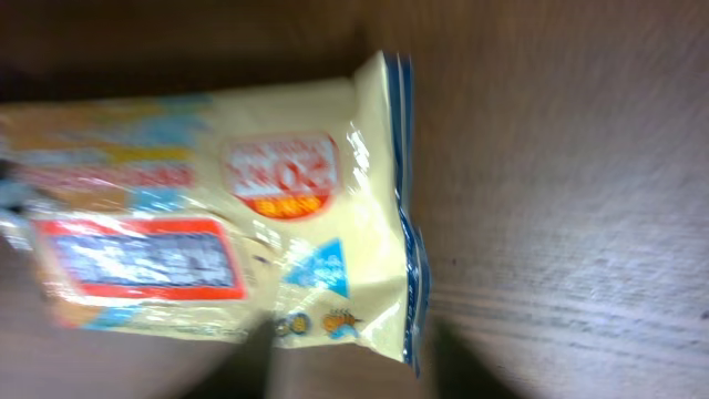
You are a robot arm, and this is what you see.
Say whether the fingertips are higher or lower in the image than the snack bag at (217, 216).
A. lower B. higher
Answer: A
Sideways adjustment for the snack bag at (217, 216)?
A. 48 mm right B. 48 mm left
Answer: B
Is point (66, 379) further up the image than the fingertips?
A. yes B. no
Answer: B
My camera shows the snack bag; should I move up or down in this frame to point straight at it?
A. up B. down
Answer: A
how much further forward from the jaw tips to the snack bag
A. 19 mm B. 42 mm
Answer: B
